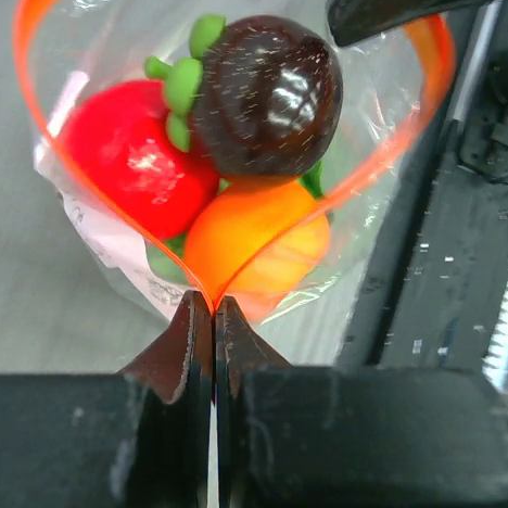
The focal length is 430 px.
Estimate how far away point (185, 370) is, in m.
0.080
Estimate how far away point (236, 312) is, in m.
0.120
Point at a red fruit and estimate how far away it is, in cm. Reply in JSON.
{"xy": [113, 136], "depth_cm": 17.6}
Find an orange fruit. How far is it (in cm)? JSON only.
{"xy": [240, 220], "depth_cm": 18.5}
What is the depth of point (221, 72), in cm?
14.9
